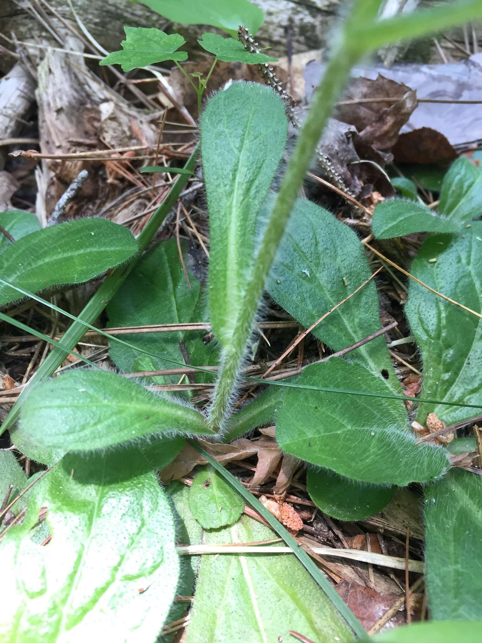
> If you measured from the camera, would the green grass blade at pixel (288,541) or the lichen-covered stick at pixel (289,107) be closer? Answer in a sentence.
Looking at the green grass blade at pixel (288,541) and the lichen-covered stick at pixel (289,107), the camera sits closer to the green grass blade.
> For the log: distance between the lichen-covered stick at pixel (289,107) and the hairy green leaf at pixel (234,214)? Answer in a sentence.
From the lichen-covered stick at pixel (289,107) to the hairy green leaf at pixel (234,214) it is 0.051 m.
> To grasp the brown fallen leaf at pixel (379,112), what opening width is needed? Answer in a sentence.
Edge to edge, the brown fallen leaf at pixel (379,112) spans 0.026 m.
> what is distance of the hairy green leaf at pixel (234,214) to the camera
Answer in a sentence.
The distance from the camera to the hairy green leaf at pixel (234,214) is 0.138 m.
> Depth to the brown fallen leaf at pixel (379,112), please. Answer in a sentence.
The distance between the lens and the brown fallen leaf at pixel (379,112) is 0.204 m.
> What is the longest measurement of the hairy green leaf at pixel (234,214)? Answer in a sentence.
From one end to the other, the hairy green leaf at pixel (234,214) is roughly 0.086 m.
